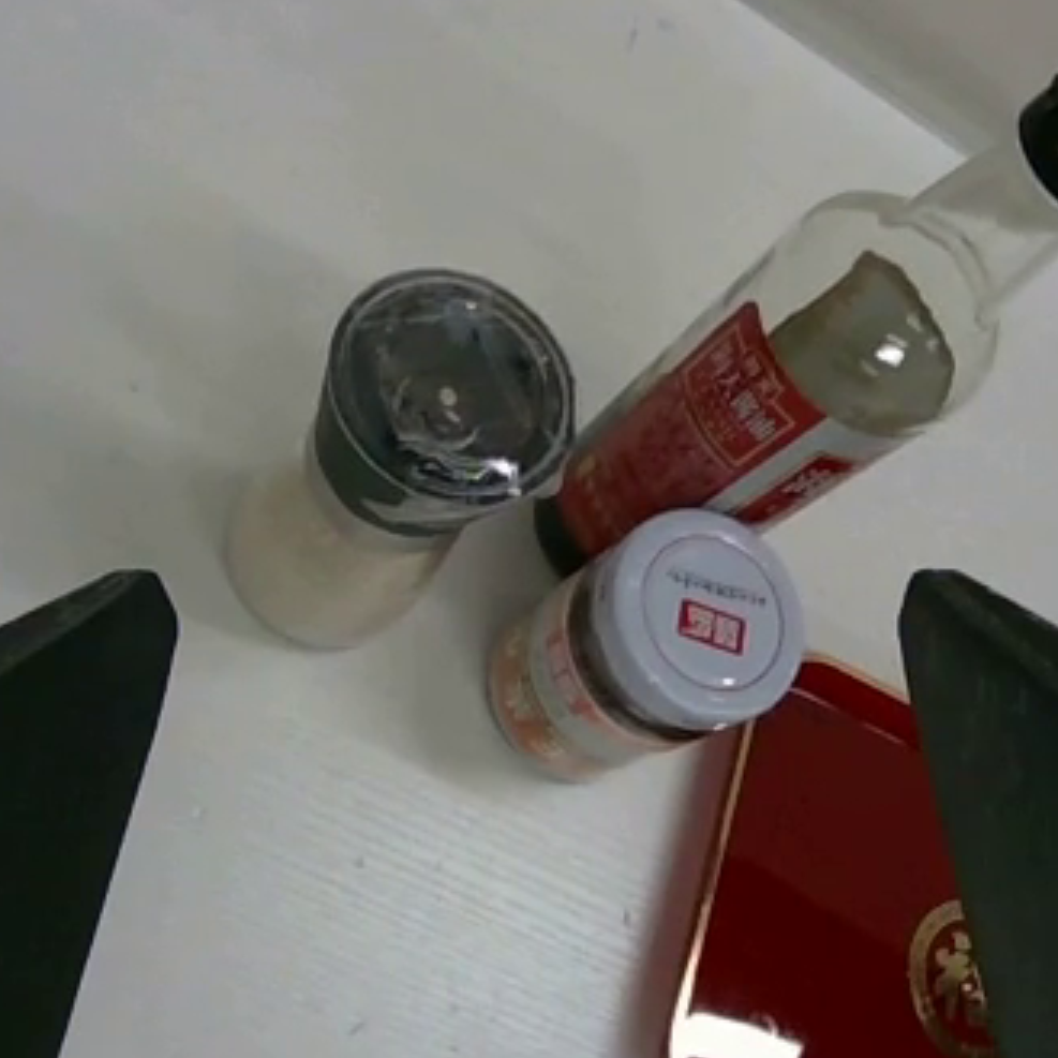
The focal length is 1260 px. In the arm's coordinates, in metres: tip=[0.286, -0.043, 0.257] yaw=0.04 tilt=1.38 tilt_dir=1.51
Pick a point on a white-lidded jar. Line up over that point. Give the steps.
White-lidded jar: at (647, 638)
Going straight down, the gripper lands at: (159, 888)
Error right in the image: about 0.101 m
Error up in the image: about 0.058 m
Image right, in the arm's axes = (cos(yaw), sin(yaw)) = (cos(0.04), sin(0.04)) = (0.999, 0.040)
Image up, in the arm's axes = (-sin(yaw), cos(yaw)) = (-0.040, 0.999)
Move = error right * image right + error up * image up = 0.101 * (0.999, 0.040) + 0.058 * (-0.040, 0.999) = (0.099, 0.062) m
Target = tip + move = (0.286, -0.043) + (0.099, 0.062) = (0.385, 0.019) m
Distance to move = sqrt(0.099^2 + 0.062^2) = 0.117 m
Lined up already (within 0.02 m)? 0.117 >= 0.02, so no
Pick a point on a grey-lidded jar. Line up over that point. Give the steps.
Grey-lidded jar: at (397, 458)
Going straight down, the gripper lands at: (159, 888)
Error right in the image: about 0.018 m
Error up in the image: about 0.076 m
Image right, in the arm's axes = (cos(yaw), sin(yaw)) = (cos(0.04), sin(0.04)) = (0.999, 0.040)
Image up, in the arm's axes = (-sin(yaw), cos(yaw)) = (-0.040, 0.999)
Move = error right * image right + error up * image up = 0.018 * (0.999, 0.040) + 0.076 * (-0.040, 0.999) = (0.015, 0.077) m
Target = tip + move = (0.286, -0.043) + (0.015, 0.077) = (0.301, 0.034) m
Distance to move = sqrt(0.015^2 + 0.077^2) = 0.078 m
Lined up already (within 0.02 m)? 0.078 >= 0.02, so no
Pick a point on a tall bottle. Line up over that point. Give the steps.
Tall bottle: at (853, 342)
Going straight down, the gripper lands at: (159, 888)
Error right in the image: about 0.118 m
Error up in the image: about 0.110 m
Image right, in the arm's axes = (cos(yaw), sin(yaw)) = (cos(0.04), sin(0.04)) = (0.999, 0.040)
Image up, in the arm's axes = (-sin(yaw), cos(yaw)) = (-0.040, 0.999)
Move = error right * image right + error up * image up = 0.118 * (0.999, 0.040) + 0.110 * (-0.040, 0.999) = (0.113, 0.115) m
Target = tip + move = (0.286, -0.043) + (0.113, 0.115) = (0.399, 0.072) m
Distance to move = sqrt(0.113^2 + 0.115^2) = 0.161 m
Lined up already (within 0.02 m)? 0.161 >= 0.02, so no
